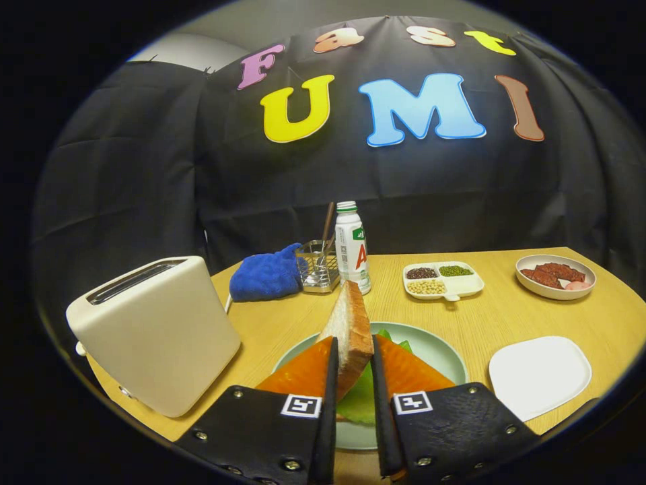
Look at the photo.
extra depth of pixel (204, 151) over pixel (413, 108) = 37cm.
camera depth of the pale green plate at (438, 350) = 20cm.
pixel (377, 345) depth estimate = 11cm.
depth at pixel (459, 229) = 55cm.
